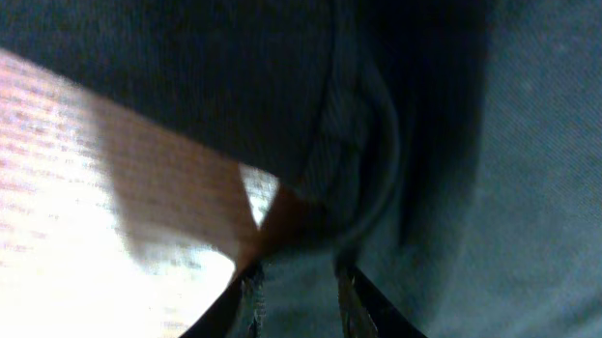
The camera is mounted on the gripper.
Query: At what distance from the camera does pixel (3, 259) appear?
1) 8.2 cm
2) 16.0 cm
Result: 1)
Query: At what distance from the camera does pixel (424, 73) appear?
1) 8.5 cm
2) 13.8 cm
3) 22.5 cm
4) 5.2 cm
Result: 1)
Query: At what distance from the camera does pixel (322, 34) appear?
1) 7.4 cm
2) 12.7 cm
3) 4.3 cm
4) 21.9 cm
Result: 1)
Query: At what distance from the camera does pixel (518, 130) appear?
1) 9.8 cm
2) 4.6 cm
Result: 1)
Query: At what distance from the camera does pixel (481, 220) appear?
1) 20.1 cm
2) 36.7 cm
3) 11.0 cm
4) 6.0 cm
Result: 3)
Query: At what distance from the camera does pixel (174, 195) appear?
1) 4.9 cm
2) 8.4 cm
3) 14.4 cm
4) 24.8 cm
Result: 2)
